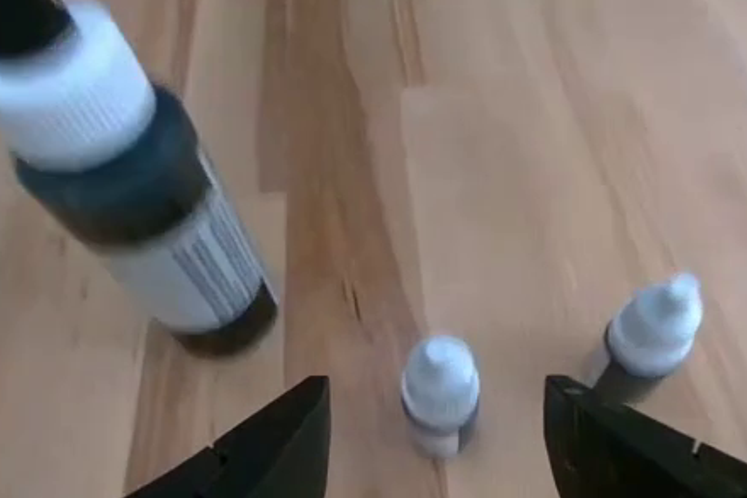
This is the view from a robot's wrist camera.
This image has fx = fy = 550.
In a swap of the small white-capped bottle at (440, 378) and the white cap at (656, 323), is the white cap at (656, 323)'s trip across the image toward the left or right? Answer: left
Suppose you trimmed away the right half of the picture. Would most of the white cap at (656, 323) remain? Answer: no
